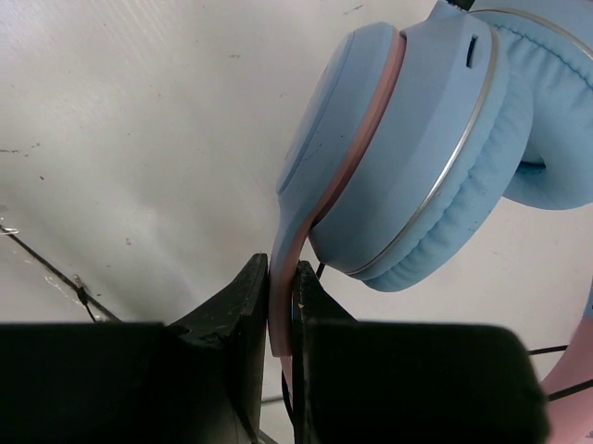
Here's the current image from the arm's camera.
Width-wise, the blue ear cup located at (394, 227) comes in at 3.8 cm.
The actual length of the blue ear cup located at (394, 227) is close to 8.3 cm.
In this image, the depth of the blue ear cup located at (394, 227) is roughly 10.1 cm.
